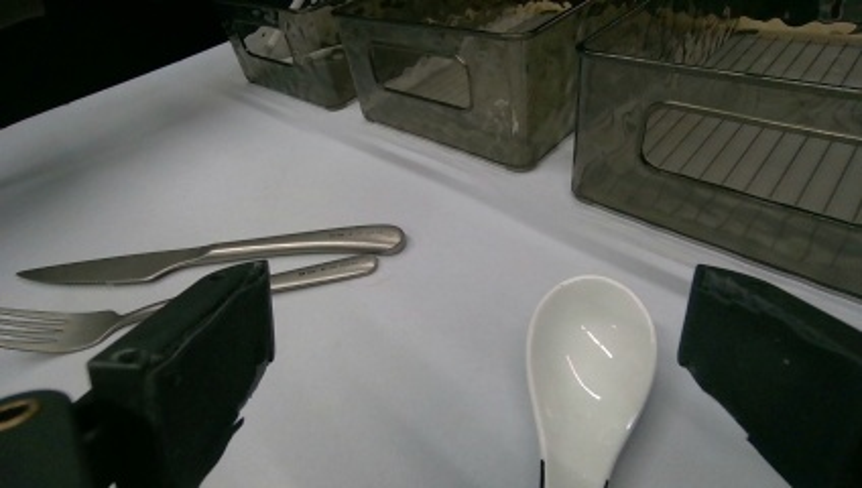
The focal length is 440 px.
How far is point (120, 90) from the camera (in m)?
0.489
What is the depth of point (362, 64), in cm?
29.3
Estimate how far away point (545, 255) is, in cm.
20.3
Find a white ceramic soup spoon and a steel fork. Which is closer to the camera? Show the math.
White ceramic soup spoon: at (590, 356), depth ≈ 15.0 cm
Steel fork: at (122, 314), depth ≈ 22.2 cm
Compare the depths: 15.0 < 22.2
Answer: white ceramic soup spoon
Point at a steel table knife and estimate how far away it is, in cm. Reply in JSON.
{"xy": [214, 253], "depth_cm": 23.8}
